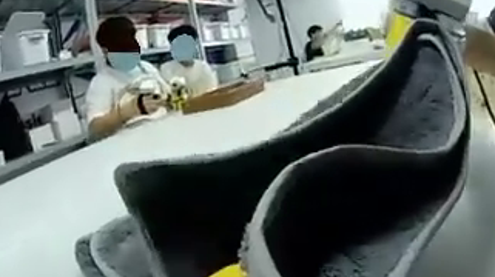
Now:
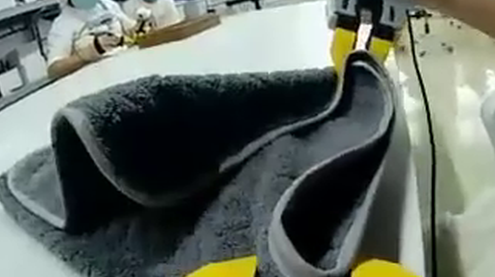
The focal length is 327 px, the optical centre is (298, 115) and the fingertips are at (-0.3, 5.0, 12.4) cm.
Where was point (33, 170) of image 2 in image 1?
[119, 239]
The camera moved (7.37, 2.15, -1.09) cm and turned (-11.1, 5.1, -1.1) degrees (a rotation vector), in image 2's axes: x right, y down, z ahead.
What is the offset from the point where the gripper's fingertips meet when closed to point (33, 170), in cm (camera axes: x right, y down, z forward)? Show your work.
In image 1: (119, 239)
Lens distortion: too large to triangulate
Depth by eye ≈ 22.4 cm
Right of the camera ≈ -24.5 cm
Down from the camera ≈ 5.0 cm
Offset = (right, down, depth) - fingertips = (-24.5, 5.0, 22.4) - (-0.3, 5.0, 12.4) = (-24.2, 0.0, 10.0) cm
Between the fingers? no
